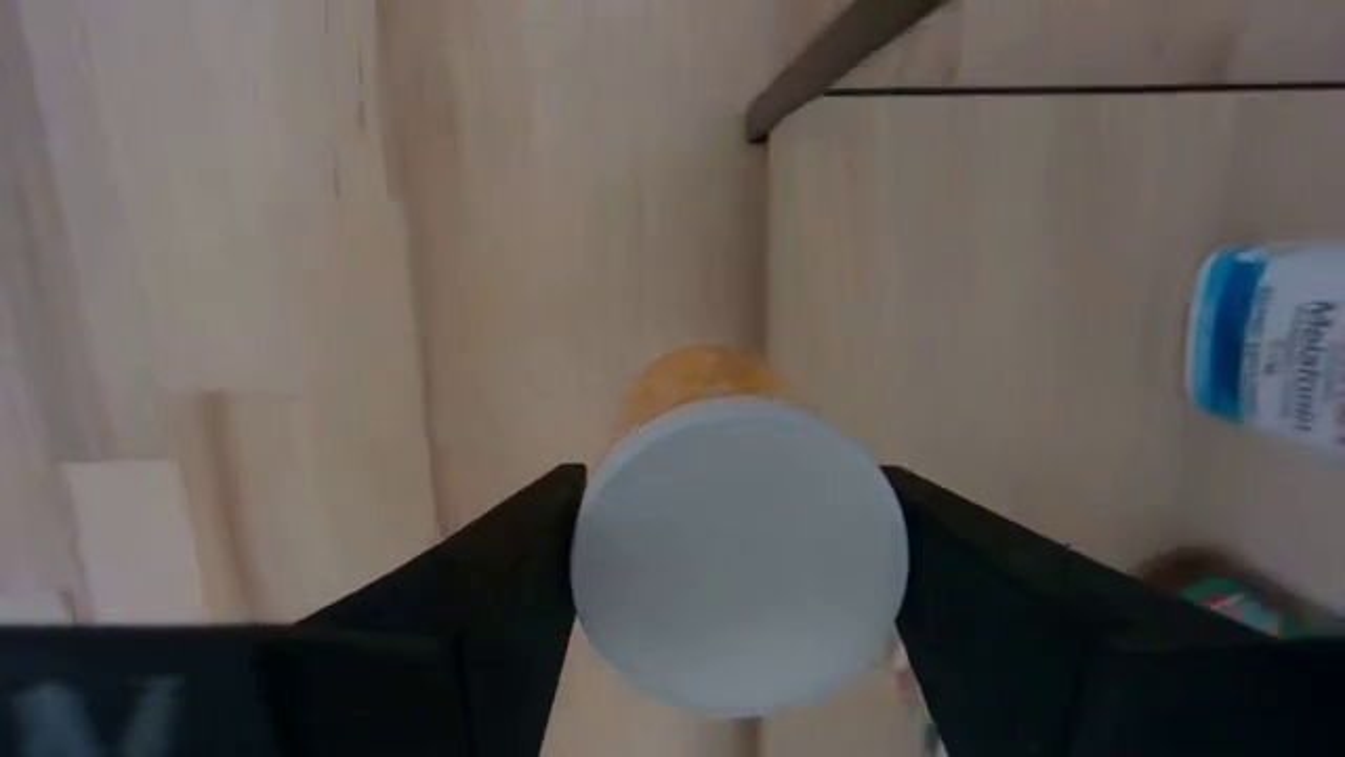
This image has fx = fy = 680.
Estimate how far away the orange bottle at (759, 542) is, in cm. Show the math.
Real size ≈ 4.4 cm
Endpoints: (584, 490), (904, 586)
Size in the image = √((904 − 584)² + (586 − 490)²) = 334 px
Distance = focal length × real size ÷ size in the image = 680 × 4.4 ÷ 334 = 9.0 cm
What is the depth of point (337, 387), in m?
0.24
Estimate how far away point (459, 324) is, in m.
0.24
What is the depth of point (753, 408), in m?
0.09
